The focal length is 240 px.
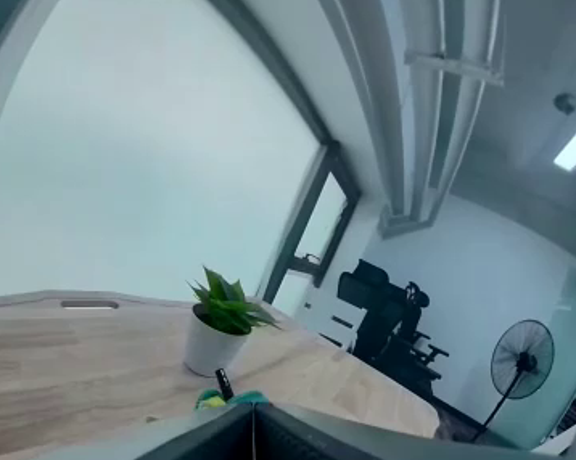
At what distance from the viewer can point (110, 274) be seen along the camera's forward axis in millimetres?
724

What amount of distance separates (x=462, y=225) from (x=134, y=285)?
345.2cm

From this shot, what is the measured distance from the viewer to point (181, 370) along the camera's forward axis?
1.039 ft

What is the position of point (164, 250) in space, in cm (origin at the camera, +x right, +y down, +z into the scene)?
(-50.0, 6.8, 91.2)

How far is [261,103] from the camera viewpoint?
3.718ft

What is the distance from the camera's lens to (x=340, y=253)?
2423 millimetres

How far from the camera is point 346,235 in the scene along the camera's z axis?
8.037 ft

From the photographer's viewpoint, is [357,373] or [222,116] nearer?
[357,373]

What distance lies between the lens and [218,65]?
2.849 ft

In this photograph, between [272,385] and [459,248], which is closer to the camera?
[272,385]

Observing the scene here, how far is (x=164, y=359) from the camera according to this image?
1.071 feet

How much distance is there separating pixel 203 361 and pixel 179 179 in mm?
745

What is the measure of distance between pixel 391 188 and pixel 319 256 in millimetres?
1013

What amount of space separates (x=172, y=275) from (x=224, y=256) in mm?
316

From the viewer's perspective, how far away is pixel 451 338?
98.74 inches

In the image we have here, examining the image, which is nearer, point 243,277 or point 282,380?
point 282,380

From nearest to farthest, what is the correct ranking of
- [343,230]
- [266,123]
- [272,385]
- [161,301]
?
[272,385], [161,301], [266,123], [343,230]

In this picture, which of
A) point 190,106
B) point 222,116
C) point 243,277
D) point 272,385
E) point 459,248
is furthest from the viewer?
point 459,248

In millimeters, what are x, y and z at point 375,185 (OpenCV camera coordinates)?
(762, -398, 2156)

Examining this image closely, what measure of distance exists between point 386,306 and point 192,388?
2112 mm

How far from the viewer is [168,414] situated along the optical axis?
22.0 centimetres

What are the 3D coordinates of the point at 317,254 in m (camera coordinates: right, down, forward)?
(0.280, 0.227, 2.282)

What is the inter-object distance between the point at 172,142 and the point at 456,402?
3681 millimetres
